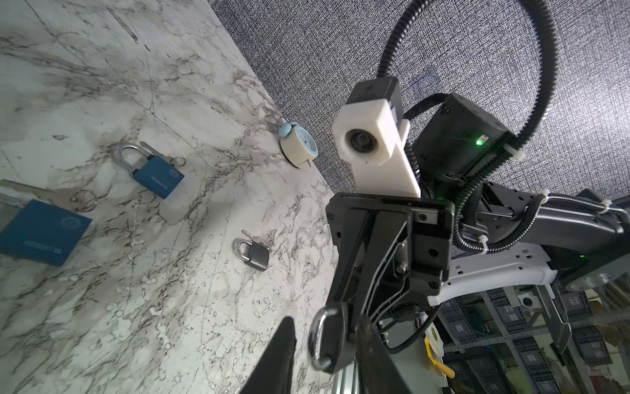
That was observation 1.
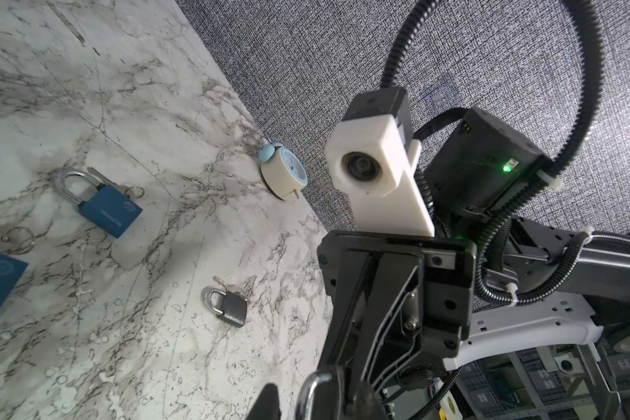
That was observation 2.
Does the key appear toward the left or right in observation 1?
Left.
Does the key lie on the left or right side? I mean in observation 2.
Left.
